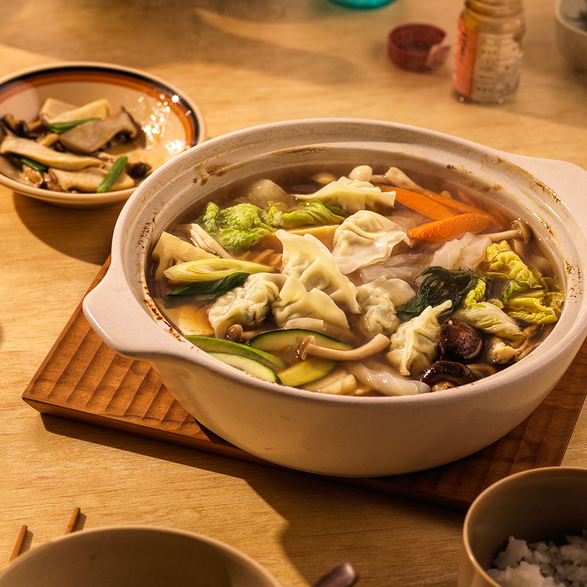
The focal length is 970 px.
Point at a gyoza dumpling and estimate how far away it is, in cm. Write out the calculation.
Pixel: (353, 192)
Opposite edges: (295, 196), (394, 191)
Span in the image = sqrt((394 - 295)^2 + (196 - 191)^2) = 99 px
True span ≈ 7.0 cm
Distance = focal length * true span / span in the image = 970 * 7.0 / 99 = 68.6 cm
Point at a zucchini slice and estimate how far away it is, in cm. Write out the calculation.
Pixel: (293, 339)
Opposite edges: (251, 339), (352, 347)
Span in the image = sqrt((352 - 251)^2 + (347 - 339)^2) = 101 px
True span ≈ 6.1 cm
Distance = focal length * true span / span in the image = 970 * 6.1 / 101 = 58.6 cm
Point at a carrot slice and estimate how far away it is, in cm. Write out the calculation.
Pixel: (451, 227)
Opposite edges: (407, 235), (493, 219)
Span in the image = sqrt((493 - 407)^2 + (235 - 219)^2) = 87 px
True span ≈ 6.0 cm
Distance = focal length * true span / span in the image = 970 * 6.0 / 87 = 66.9 cm
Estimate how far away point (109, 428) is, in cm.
61.9
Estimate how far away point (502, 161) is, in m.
0.661
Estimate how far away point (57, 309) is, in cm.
71.5
